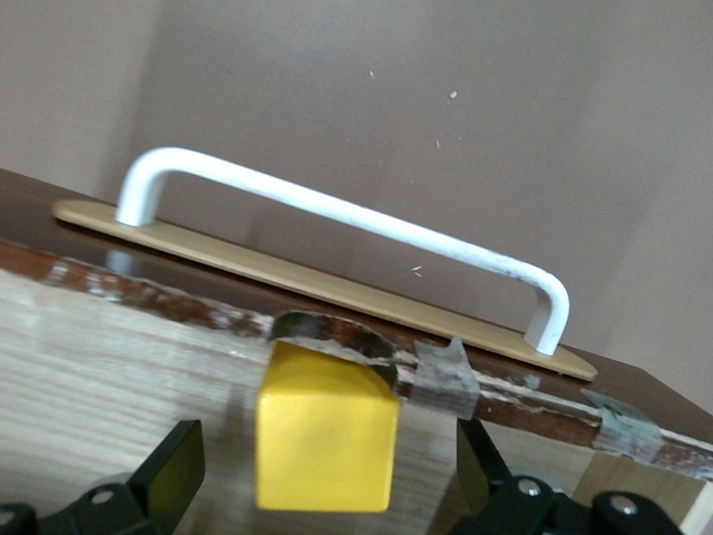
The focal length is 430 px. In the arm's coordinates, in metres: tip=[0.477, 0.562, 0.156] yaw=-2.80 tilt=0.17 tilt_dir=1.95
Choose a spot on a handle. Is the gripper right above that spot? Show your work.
Handle: at (347, 217)
Spot straight below the gripper: (330, 426)
Error right in the picture ≈ 0.008 m
Error up in the picture ≈ 0.079 m
Picture right, in the arm's axes = (cos(yaw), sin(yaw)) = (cos(-2.80), sin(-2.80)) = (-0.942, -0.335)
Picture up, in the arm's axes = (-sin(yaw), cos(yaw)) = (0.335, -0.942)
Move = error right × picture right + error up × picture up = 0.008 × (-0.942, -0.335) + 0.079 × (0.335, -0.942) = (0.019, -0.077) m
Goal = tip + move = (0.477, 0.562) + (0.019, -0.077) = (0.496, 0.485) m
Distance to move = √(0.019² + (-0.077)²) = 0.079 m
Lined up (within 0.02 m)? 0.079 ≥ 0.02, so no
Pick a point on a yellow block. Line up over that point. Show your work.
Yellow block: at (326, 430)
Spot straight below the gripper: (330, 426)
Error right in the picture ≈ 0.001 m
Error up in the picture ≈ 0.021 m
Picture right, in the arm's axes = (cos(yaw), sin(yaw)) = (cos(-2.80), sin(-2.80)) = (-0.942, -0.335)
Picture up, in the arm's axes = (-sin(yaw), cos(yaw)) = (0.335, -0.942)
Move = error right × picture right + error up × picture up = 0.001 × (-0.942, -0.335) + 0.021 × (0.335, -0.942) = (0.006, -0.020) m
Goal = tip + move = (0.477, 0.562) + (0.006, -0.020) = (0.483, 0.542) m
Distance to move = √(0.006² + (-0.020)²) = 0.021 m
Lined up already (within 0.02 m)? 0.021 ≥ 0.02, so no
